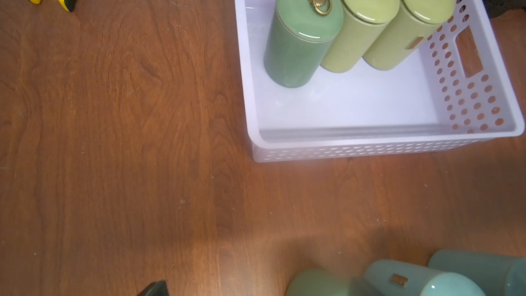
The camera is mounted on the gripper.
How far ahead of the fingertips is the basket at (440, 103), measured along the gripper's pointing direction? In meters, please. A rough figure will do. 0.28 meters
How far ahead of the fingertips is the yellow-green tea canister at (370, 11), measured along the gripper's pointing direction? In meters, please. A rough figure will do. 0.22 meters
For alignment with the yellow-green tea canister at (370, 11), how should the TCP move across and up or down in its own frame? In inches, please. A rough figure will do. right by 5 inches; up by 6 inches
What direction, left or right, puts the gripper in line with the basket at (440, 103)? right
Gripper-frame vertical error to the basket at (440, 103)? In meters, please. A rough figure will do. up by 0.04 meters
